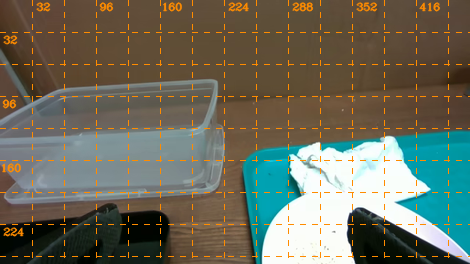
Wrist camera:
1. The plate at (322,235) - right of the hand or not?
yep
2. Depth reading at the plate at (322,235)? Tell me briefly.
Roughly 25.4 centimetres from the viewpoint.
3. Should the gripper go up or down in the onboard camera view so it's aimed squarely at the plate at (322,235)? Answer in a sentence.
Shift down.
